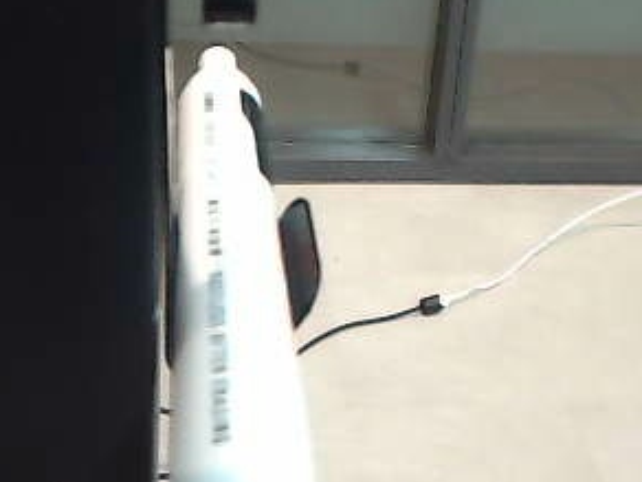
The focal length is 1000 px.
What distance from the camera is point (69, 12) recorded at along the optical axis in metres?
0.101

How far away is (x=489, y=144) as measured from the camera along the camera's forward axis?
6.530 feet

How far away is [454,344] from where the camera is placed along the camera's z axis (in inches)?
62.04

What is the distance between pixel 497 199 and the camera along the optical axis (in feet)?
6.406

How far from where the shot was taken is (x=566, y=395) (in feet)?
4.886

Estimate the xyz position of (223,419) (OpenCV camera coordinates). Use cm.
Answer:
(-1.0, 1.9, 11.1)

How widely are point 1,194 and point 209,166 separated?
0.048m

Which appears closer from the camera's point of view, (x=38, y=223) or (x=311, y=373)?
(x=38, y=223)

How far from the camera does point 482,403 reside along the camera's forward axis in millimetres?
1465

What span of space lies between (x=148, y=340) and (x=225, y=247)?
1.8 cm

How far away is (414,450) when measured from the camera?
1.378 meters

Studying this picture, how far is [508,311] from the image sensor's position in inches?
65.17

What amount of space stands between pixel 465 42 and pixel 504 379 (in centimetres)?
66.5

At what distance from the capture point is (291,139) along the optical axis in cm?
196.1

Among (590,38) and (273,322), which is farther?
(590,38)

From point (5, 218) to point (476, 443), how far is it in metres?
1.334

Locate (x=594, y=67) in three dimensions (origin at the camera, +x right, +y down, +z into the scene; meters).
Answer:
(0.538, -0.339, 1.918)

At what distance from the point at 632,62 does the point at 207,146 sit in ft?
6.226

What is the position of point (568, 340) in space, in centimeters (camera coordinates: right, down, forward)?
(39.4, 15.7, 160.2)

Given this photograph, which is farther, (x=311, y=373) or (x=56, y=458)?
(x=311, y=373)

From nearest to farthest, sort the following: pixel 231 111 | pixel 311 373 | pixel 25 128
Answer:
pixel 25 128, pixel 231 111, pixel 311 373

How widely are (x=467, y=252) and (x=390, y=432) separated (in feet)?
1.585

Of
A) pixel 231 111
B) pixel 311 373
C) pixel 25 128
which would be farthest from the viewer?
pixel 311 373
